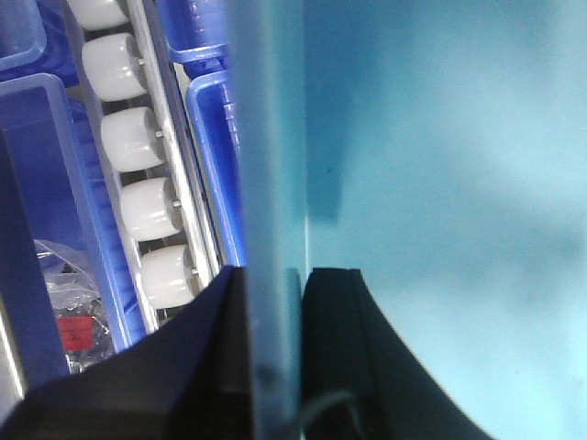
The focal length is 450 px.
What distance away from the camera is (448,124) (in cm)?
14.5

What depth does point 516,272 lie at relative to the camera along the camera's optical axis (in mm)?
156

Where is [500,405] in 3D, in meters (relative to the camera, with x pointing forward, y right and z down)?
(0.170, 0.081, 0.077)

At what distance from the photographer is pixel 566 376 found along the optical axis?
16.5cm

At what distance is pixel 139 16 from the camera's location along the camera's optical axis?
0.722 ft

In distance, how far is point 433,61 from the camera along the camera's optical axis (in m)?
0.142

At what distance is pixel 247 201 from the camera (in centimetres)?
7.0

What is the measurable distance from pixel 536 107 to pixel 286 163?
8.9 cm

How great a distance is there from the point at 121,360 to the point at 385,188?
104 mm

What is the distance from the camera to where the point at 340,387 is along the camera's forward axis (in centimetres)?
7.1

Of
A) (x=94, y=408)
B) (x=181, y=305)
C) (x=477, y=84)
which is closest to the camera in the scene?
(x=94, y=408)

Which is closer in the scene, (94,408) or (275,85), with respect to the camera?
(94,408)

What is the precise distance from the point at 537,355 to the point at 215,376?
0.448ft

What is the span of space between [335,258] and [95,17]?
0.163 metres

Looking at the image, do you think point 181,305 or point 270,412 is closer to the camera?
point 270,412

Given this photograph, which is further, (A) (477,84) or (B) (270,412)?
(A) (477,84)

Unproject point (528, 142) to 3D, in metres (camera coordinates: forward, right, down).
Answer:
(0.146, 0.079, -0.018)

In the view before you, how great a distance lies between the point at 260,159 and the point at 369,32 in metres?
0.087

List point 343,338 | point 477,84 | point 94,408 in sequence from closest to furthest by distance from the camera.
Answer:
point 94,408, point 343,338, point 477,84

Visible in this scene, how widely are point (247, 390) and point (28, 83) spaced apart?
0.364 meters

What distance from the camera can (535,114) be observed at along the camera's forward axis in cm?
14.5

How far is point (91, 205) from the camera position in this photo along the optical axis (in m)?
0.319

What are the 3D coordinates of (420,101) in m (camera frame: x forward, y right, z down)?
(0.144, 0.043, -0.031)
